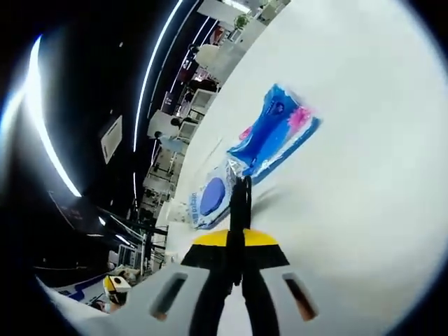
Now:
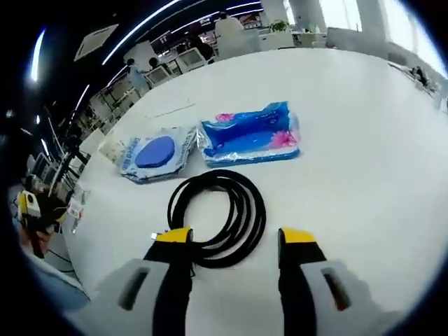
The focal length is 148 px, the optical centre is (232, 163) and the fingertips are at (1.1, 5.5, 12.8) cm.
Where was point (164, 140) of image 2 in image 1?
[214, 182]
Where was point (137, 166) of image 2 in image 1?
[203, 215]
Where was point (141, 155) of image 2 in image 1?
[202, 204]
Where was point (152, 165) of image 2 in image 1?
[213, 208]
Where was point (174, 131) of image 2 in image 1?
[217, 171]
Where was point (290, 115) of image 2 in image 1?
[288, 93]
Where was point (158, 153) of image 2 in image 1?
[213, 196]
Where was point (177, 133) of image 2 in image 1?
[219, 171]
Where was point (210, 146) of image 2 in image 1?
[246, 167]
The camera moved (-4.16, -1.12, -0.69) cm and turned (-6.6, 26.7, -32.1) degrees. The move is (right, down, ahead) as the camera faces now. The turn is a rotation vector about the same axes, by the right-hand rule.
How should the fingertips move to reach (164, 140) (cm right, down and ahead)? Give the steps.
In image 1: (214, 182)
Lens distortion: too large to triangulate
Depth by eye ≈ 26.6 cm
Right of the camera ≈ -13.2 cm
Down from the camera ≈ -4.6 cm
From the fingertips = (right, down, depth) − fingertips = (-13.2, -4.6, 26.6) − (1.1, 5.5, 12.8) = (-14.3, -10.1, 13.8) cm
Between the fingers? no
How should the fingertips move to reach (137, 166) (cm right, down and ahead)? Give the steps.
In image 1: (203, 215)
Lens distortion: too large to triangulate
Depth by eye ≈ 25.8 cm
Right of the camera ≈ -19.4 cm
Down from the camera ≈ 0.6 cm
From the fingertips = (right, down, depth) − fingertips = (-19.4, 0.6, 25.8) − (1.1, 5.5, 12.8) = (-20.5, -4.9, 13.0) cm
Between the fingers? no
